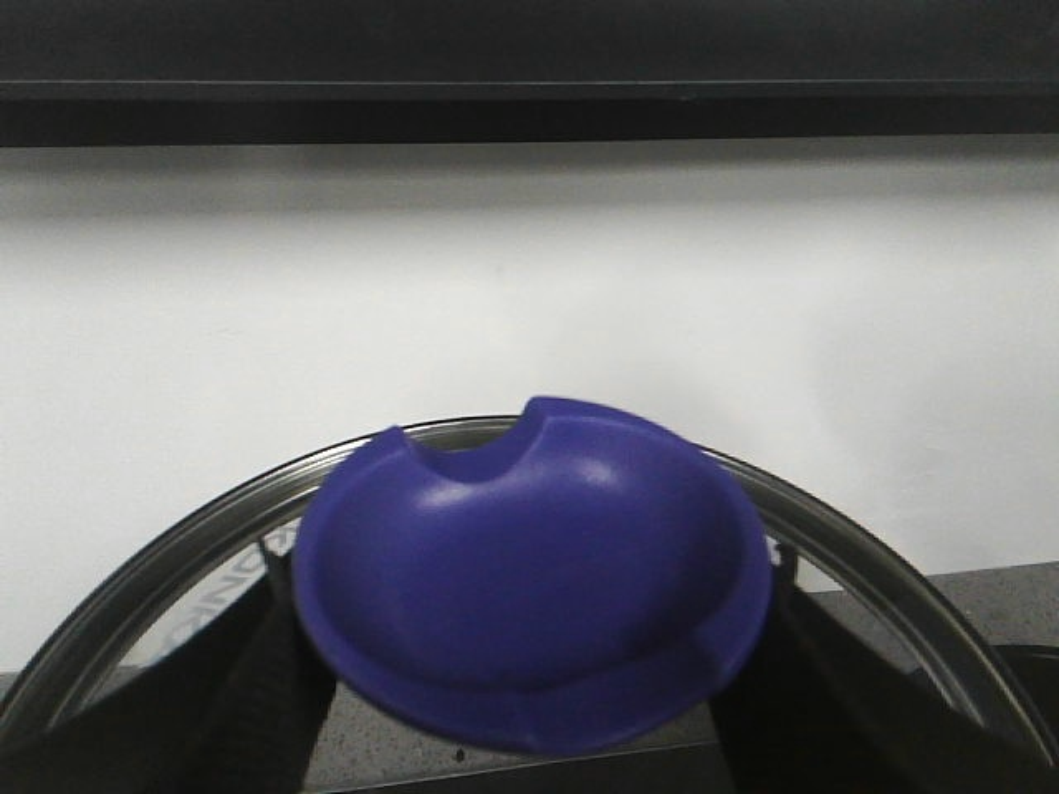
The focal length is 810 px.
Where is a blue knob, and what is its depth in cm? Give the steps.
Pixel: (546, 588)
Opposite edges: (305, 628), (762, 532)
Size in pixels = sqrt((762 - 305)^2 + (628 - 532)^2) = 467 px
Actual size ≈ 5.6 cm
Distance from the camera = focal length * actual size / size in pixels = 810 * 5.6 / 467 = 9.7 cm
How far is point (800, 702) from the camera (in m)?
0.099
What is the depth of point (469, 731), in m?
0.084
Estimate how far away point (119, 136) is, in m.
0.296
